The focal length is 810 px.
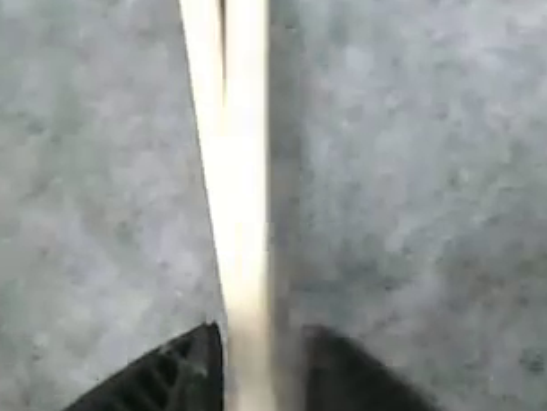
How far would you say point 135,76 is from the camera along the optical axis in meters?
0.132

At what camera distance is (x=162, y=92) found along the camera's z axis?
5.21 inches

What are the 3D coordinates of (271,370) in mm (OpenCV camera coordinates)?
(0, 29, 143)

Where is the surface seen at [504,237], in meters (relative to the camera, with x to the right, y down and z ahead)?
(0.039, 0.005, 0.138)

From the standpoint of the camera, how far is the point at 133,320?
0.144m

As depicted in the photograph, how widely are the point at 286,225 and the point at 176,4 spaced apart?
0.040 metres

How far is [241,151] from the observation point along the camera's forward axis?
13.0 cm

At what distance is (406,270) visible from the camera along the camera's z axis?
140 mm

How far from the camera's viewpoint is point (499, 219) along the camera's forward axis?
13.8 centimetres

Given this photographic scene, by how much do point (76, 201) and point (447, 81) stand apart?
6.5cm

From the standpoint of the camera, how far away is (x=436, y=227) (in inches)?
5.44

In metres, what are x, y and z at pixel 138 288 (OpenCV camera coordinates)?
(-0.024, 0.014, 0.142)

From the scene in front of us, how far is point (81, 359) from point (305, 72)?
65 mm

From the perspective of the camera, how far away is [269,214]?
13.8 cm

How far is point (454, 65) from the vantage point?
0.131 metres

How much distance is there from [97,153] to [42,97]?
1.3cm

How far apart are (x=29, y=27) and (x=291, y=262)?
58 mm
